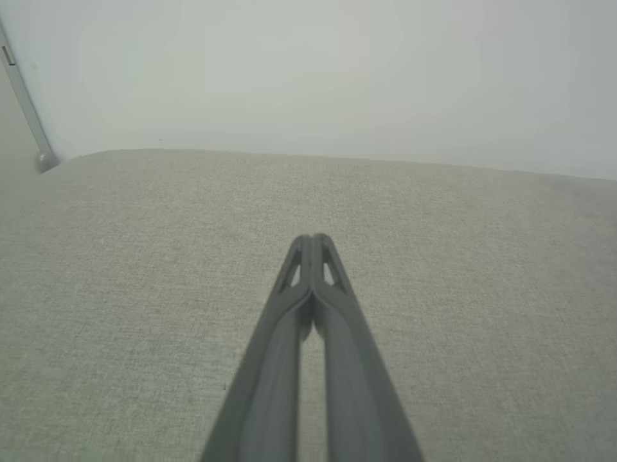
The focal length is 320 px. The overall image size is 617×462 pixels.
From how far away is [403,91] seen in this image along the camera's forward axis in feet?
2.01

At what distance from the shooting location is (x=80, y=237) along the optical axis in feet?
1.00

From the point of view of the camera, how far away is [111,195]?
1.221 feet

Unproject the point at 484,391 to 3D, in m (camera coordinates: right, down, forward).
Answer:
(0.113, 0.103, 0.195)

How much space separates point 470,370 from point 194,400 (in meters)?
0.18

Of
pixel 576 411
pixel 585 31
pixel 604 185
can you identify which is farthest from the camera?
pixel 585 31

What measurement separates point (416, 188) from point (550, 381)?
0.838ft

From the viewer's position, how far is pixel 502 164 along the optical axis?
67.5 cm

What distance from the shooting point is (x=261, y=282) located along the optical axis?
0.850 ft

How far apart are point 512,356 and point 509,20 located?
0.61 meters

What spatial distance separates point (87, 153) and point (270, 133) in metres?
0.47

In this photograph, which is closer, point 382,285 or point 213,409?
point 213,409

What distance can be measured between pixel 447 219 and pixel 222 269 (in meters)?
0.24

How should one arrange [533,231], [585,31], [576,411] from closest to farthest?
[576,411]
[533,231]
[585,31]

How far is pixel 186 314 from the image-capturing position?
23.5cm

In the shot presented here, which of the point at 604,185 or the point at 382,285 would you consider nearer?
the point at 382,285

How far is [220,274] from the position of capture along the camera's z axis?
266 millimetres

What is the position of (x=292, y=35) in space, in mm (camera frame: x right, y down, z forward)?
(-30, -369, 578)

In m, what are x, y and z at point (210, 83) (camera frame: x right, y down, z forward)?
(-0.201, -0.305, 0.648)

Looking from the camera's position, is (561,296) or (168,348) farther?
(561,296)

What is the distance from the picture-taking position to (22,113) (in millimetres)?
692

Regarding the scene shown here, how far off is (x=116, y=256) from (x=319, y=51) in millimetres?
515

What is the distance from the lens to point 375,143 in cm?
67.9
